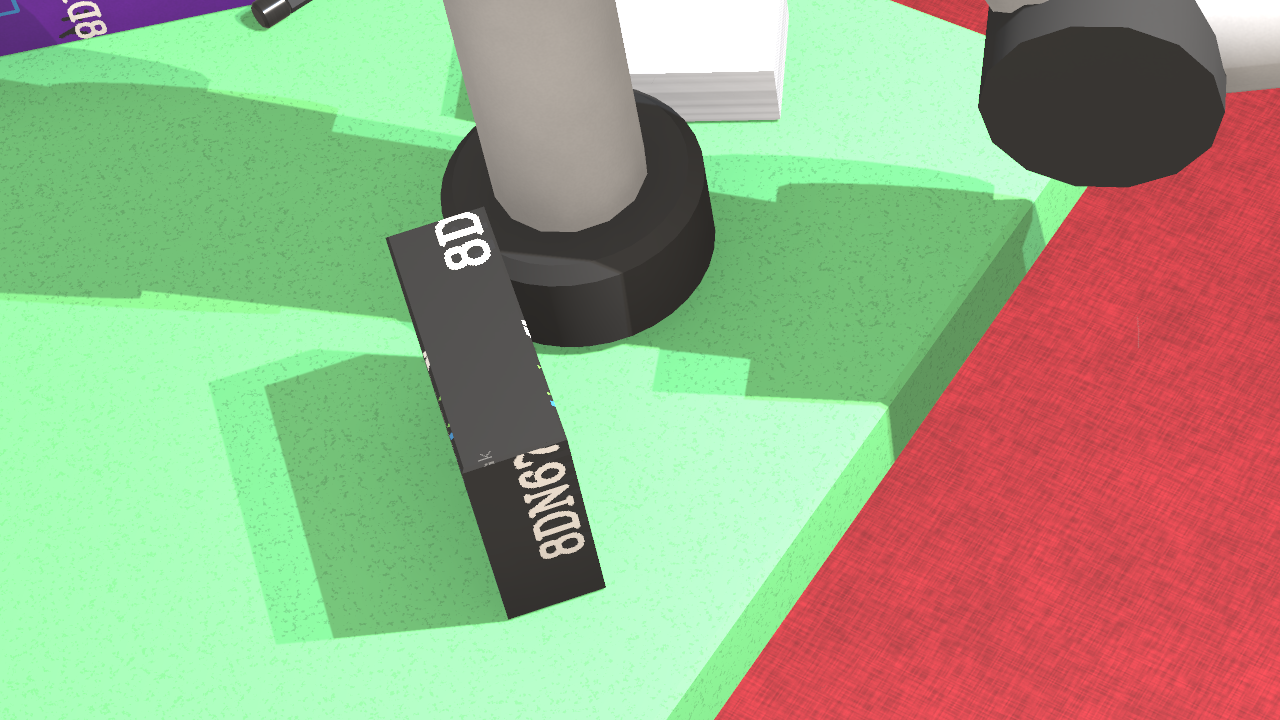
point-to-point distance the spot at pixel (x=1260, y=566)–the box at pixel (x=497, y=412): 0.91 m
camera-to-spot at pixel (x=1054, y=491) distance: 1.55 m
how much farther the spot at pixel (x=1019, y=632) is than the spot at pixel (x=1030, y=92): 0.86 m
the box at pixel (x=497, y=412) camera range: 0.68 m
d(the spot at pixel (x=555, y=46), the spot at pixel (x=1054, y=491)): 0.90 m
